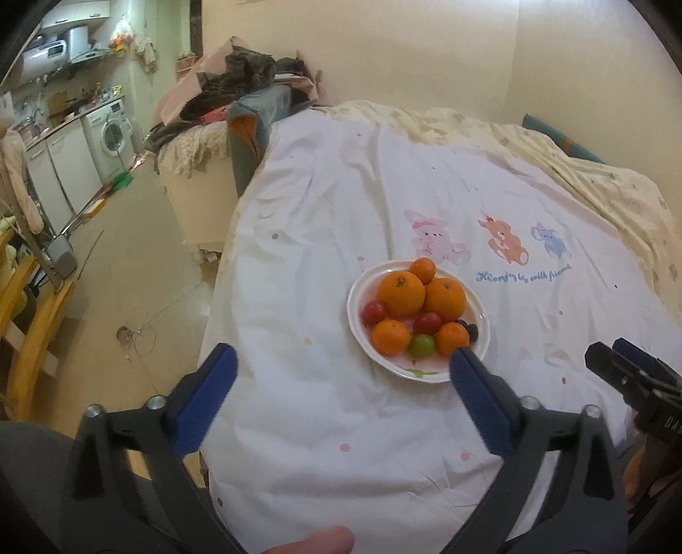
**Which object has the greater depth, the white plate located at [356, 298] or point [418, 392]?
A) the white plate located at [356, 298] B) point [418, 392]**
A)

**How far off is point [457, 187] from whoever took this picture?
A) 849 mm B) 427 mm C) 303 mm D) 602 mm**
D)

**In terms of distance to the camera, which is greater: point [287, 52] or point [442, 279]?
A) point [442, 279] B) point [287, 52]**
B)

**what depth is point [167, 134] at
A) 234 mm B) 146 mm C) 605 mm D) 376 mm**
C)

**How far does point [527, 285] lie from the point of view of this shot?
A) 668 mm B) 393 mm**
B)

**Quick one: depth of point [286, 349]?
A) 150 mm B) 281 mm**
B)

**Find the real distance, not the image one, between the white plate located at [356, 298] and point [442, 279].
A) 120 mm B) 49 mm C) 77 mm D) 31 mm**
A)

